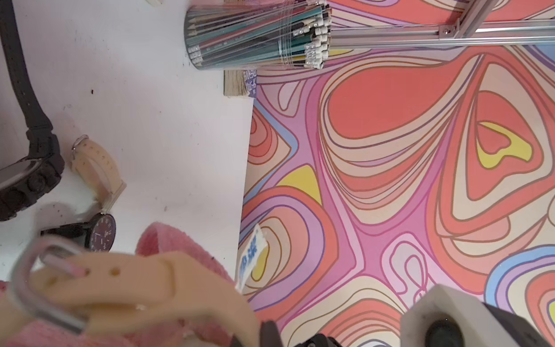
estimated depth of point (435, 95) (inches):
27
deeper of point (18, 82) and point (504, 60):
point (504, 60)
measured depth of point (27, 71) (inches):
7
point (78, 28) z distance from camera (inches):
9
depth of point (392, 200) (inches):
27
